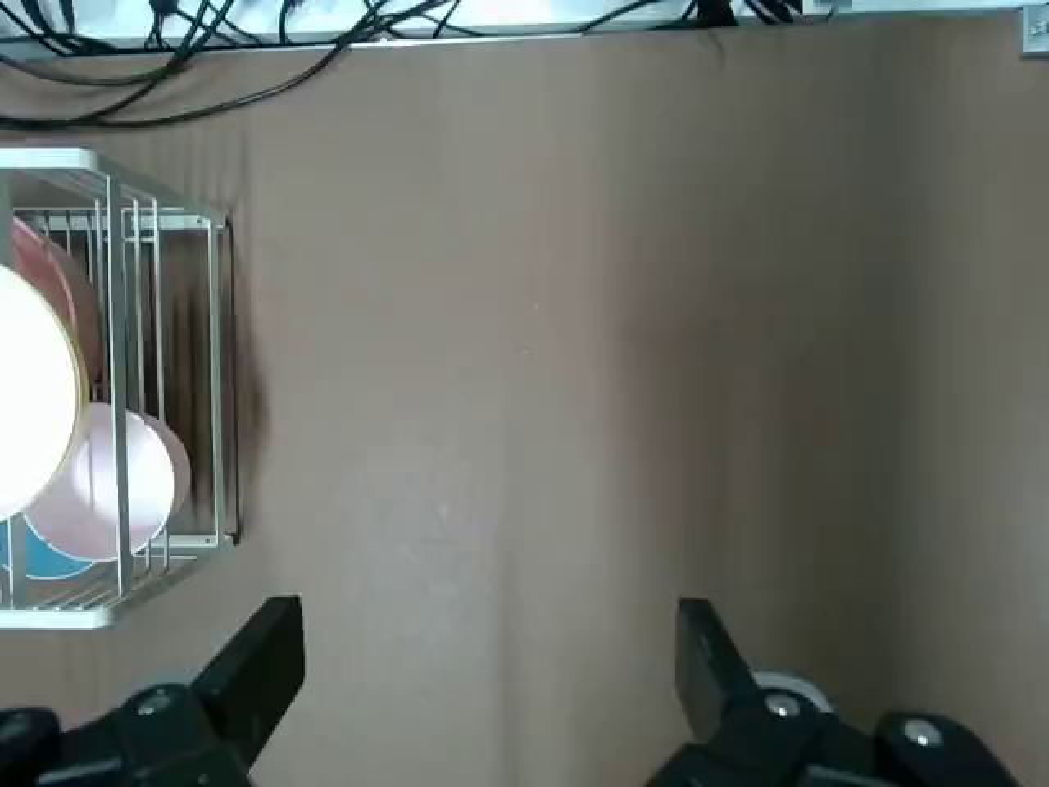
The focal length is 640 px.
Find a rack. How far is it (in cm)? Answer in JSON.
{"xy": [151, 246], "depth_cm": 57.9}
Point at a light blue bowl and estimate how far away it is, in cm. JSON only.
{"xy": [49, 564], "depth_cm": 50.4}
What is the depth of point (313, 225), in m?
0.58
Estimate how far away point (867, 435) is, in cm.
57.3
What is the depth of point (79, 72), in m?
0.58
